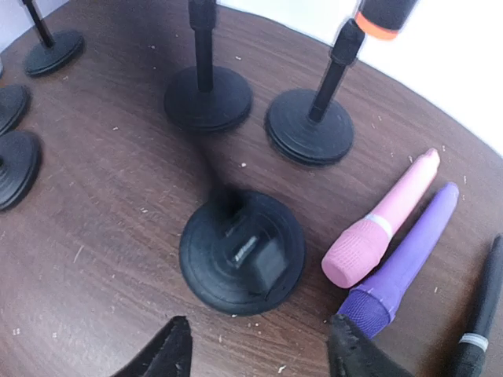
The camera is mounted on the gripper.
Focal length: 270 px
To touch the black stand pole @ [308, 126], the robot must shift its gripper 5.7 cm right, 3.3 cm up and 22.9 cm forward.
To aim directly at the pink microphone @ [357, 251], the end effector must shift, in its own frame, down.
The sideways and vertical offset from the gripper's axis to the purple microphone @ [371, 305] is 9.5 cm right and 8.2 cm down.
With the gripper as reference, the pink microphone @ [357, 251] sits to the right.
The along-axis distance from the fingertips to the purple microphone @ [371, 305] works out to 7.5 cm.
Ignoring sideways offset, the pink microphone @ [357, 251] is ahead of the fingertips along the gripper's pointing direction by 11.1 cm.
